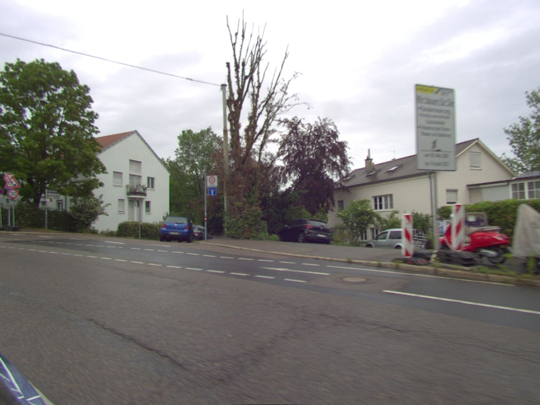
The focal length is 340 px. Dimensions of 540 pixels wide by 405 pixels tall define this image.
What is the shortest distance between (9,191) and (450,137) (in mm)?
29430

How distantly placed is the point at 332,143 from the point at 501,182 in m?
14.4

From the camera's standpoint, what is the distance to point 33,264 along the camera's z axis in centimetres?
933

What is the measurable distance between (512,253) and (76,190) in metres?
28.7

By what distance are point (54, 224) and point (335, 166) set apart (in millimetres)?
23617

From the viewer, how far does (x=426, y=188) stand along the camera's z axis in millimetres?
24417

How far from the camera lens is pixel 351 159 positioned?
31.8 meters

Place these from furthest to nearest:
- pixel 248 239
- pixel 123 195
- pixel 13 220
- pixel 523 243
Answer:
pixel 123 195, pixel 13 220, pixel 248 239, pixel 523 243

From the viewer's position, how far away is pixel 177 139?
4811 cm

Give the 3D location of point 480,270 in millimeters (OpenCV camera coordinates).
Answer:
(4542, 1425, 7239)

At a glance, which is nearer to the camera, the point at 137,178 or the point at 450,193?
the point at 450,193

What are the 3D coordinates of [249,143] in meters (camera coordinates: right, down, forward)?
(-1.11, -3.18, 18.73)

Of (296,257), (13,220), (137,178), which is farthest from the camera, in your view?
(137,178)

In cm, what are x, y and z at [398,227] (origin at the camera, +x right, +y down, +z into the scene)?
(932, 178, 2431)

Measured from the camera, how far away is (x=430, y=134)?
26.0 ft

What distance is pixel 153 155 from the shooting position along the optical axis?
38.7 metres

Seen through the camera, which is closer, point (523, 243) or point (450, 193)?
point (523, 243)

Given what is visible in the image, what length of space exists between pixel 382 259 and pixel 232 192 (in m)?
11.7

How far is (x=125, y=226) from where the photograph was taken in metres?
28.7

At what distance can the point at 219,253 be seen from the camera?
11711 millimetres

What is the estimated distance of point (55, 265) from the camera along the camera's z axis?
9.26 meters

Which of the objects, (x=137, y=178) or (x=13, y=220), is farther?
(x=137, y=178)

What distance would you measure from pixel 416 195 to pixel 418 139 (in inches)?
749
